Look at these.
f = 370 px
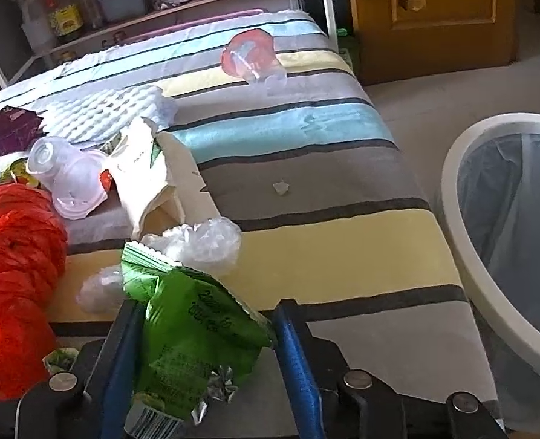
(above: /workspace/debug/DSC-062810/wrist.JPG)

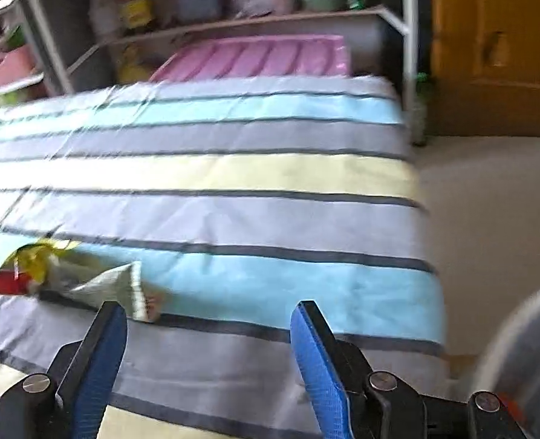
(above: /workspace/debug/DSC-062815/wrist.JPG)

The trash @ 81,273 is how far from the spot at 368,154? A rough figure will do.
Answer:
I'd say 219 mm.
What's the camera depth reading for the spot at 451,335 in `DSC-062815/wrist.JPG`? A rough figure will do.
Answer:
Roughly 691 mm.
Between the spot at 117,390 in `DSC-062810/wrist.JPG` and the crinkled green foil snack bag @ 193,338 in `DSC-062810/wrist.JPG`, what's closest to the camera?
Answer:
The closer one is the spot at 117,390 in `DSC-062810/wrist.JPG`.
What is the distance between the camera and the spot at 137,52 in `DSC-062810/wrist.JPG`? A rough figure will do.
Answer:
About 398 mm from the camera.
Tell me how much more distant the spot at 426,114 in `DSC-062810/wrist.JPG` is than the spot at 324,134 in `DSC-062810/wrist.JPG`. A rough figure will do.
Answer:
The spot at 426,114 in `DSC-062810/wrist.JPG` is 877 mm farther back.
